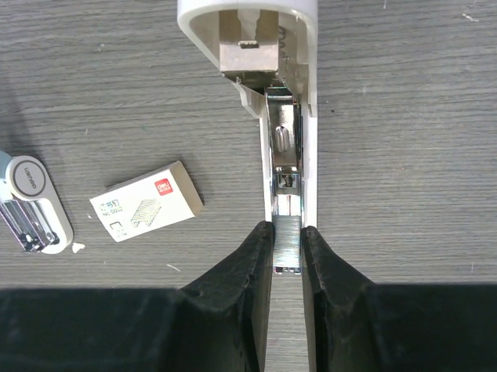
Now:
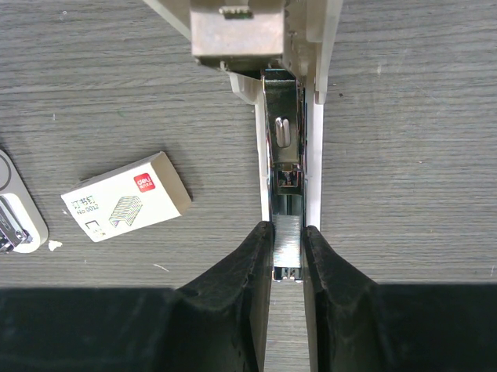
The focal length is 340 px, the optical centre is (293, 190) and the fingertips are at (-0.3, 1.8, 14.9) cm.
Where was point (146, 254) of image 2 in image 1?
[161, 255]
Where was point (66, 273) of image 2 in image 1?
[86, 274]
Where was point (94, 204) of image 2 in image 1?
[118, 207]
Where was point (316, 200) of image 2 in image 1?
[313, 203]
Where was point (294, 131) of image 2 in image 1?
[292, 138]
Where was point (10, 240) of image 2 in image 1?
[41, 241]
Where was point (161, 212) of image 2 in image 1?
[178, 213]
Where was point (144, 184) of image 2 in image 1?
[163, 188]
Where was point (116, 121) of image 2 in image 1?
[140, 135]
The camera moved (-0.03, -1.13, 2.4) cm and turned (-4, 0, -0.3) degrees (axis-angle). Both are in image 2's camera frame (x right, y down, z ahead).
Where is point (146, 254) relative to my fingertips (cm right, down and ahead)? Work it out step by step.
In image 1: (161, 255)
Lens distortion: small
Without the rotation = (161, 255) rotated by (4, 0, 0.3) degrees = (162, 230)
Shift in y = 230 - 254 = -24 px
Pixels from centre = 230 - 190 = 40 px
Depth = (focal length * move down - pixels from centre * move ahead) / shift = (340 * (-1.13) - 40 * 2.4) / (-24) = (-384.2 - 96) / (-24) = -480.2 / (-24) = 20.0 cm
Right of the camera = (x - centre x) * depth / focal length = (146 - 293) * 20.0 / 340 = -8.6 cm
Down from the camera = (y - centre y) * depth / focal length = (254 - 190) * 20.0 / 340 = 3.8 cm
From the fingertips = (right, down, depth) - fingertips = (-8.6, 3.8, 20.0) - (-0.3, 1.8, 14.9) = (-8.3, 2.0, 5.1) cm
Between the fingers? no
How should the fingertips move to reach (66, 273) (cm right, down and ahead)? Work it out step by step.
In image 1: (86, 274)
Lens distortion: small
Without the rotation = (86, 274) rotated by (4, 0, 0.3) degrees = (89, 248)
Shift in y = 248 - 273 = -25 px
Pixels from centre = 248 - 190 = 58 px
Depth = (focal length * move down - pixels from centre * move ahead) / shift = (340 * (-1.13) - 58 * 2.4) / (-25) = (-384.2 - 139.2) / (-25) = -523.4 / (-25) = 20.9 cm
Right of the camera ≈ -14.1 cm
Down from the camera ≈ 5.2 cm
From the fingertips = (right, down, depth) - fingertips = (-14.1, 5.2, 20.9) - (-0.3, 1.8, 14.9) = (-13.8, 3.4, 6.0) cm
Between the fingers? no
